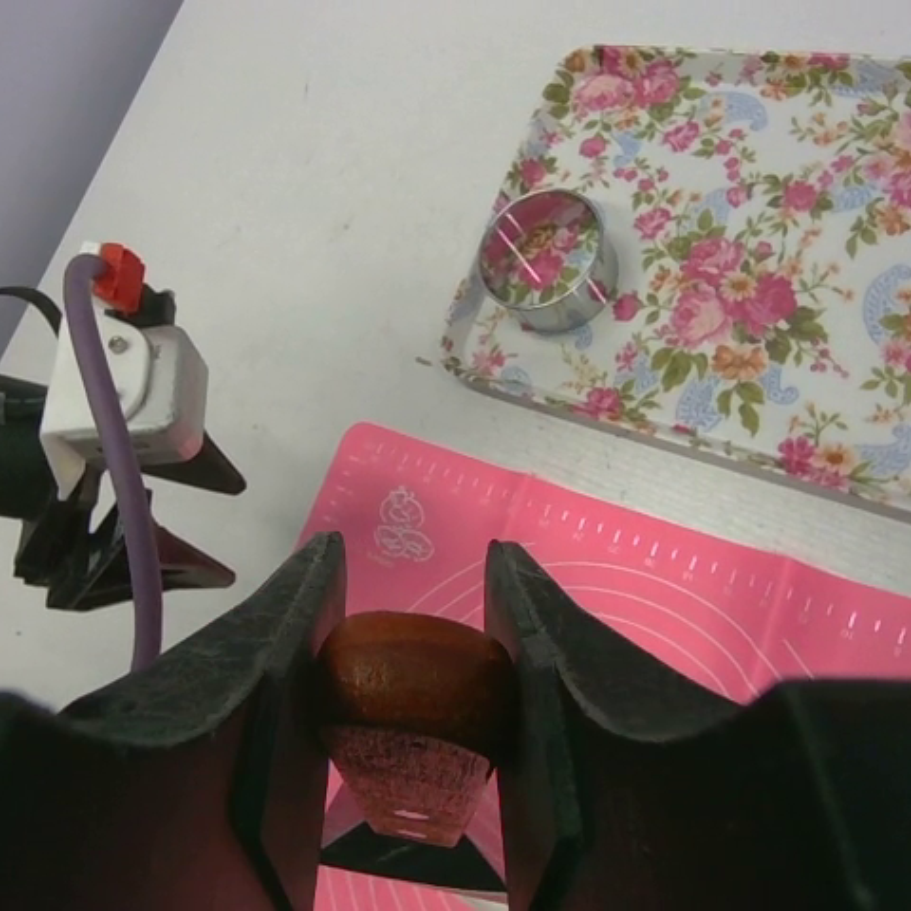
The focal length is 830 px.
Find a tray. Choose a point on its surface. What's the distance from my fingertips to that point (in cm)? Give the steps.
Where the fingertips would meet: at (413, 555), depth ≈ 14.9 cm
Tray: at (881, 213), depth ≈ 38.7 cm
Forward = object depth - fingertip depth = 38.7 - 14.9 = 23.8 cm
Right of the fingertips ≈ 21.7 cm
Down from the fingertips ≈ -13.2 cm
Straight-line distance = √(forward² + right² + down²) = √(23.8² + 21.7² + (-13.2)²) = 34.8 cm
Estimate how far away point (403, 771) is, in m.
0.111
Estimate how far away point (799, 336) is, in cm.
38.9
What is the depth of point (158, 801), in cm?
4.8
